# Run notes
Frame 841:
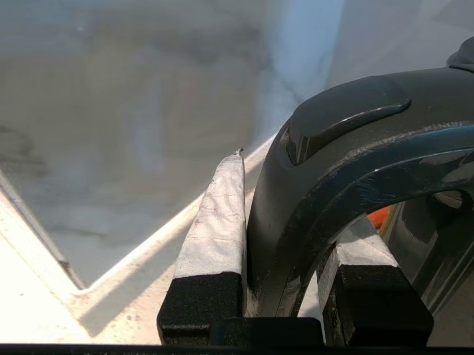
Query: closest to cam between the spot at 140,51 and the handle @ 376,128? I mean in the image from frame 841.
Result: the handle @ 376,128
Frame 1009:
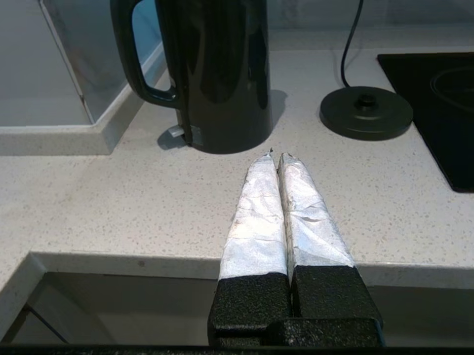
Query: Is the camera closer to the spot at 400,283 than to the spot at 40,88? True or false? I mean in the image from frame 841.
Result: true
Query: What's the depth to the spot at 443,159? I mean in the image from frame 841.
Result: ~7.3 cm
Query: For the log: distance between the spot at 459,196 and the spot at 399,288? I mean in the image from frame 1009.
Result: ~12.8 cm
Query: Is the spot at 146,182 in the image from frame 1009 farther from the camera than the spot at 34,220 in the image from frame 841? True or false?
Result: true
